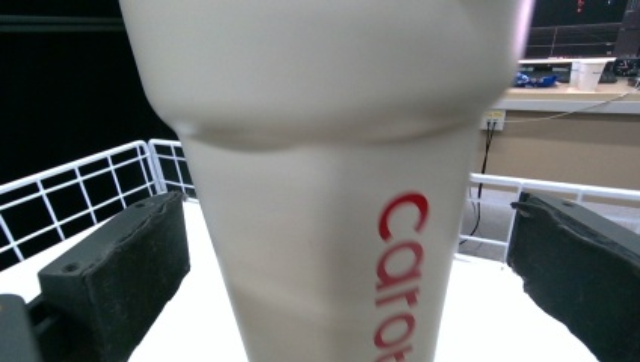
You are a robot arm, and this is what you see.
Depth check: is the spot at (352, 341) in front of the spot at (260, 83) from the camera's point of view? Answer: no
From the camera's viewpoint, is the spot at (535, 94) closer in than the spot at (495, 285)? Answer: no
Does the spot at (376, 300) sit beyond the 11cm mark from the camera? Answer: no
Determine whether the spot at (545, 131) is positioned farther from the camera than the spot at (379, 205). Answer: yes
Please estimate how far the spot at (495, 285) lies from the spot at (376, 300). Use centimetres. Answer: 12.7cm
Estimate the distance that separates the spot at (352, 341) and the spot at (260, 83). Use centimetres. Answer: 6.4cm
